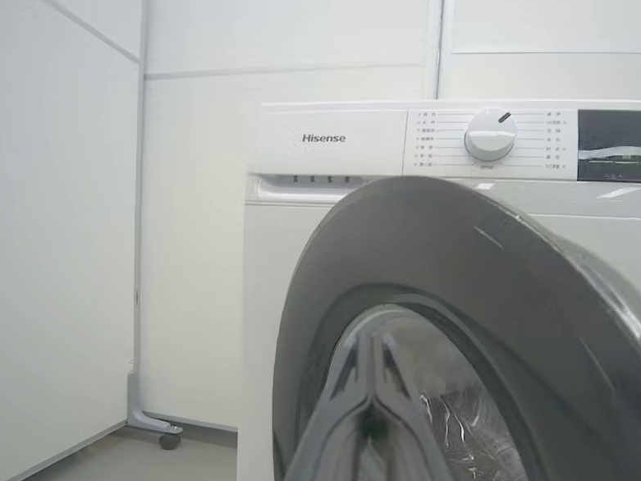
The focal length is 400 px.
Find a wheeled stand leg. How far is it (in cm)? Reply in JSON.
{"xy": [139, 419], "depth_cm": 127.6}
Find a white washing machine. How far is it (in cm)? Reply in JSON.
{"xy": [634, 175], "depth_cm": 44.6}
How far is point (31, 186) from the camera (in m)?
0.907
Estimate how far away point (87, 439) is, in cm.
114.0
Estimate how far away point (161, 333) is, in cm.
127.0
